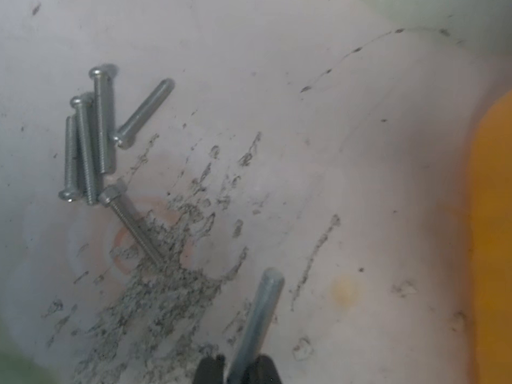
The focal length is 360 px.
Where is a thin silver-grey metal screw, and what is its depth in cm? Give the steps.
Position in the image: (125, 134)
Endpoints: (117, 145), (173, 83)
Size in the image = √((173 - 117)² + (145 - 83)²) = 84 px
Actual size ≈ 3.5 cm
Distance = focal length · actual size / size in the image = 360 · 3.5 / 84 = 15.0 cm
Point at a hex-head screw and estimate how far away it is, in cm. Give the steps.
Position in the image: (82, 102)
Endpoints: (81, 94), (89, 203)
Size in the image = √((89 - 81)² + (203 - 94)²) = 109 px
Actual size ≈ 4.3 cm
Distance = focal length · actual size / size in the image = 360 · 4.3 / 109 = 14.2 cm
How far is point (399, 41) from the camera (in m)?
0.168
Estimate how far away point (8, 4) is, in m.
0.165
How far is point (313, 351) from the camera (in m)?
0.141
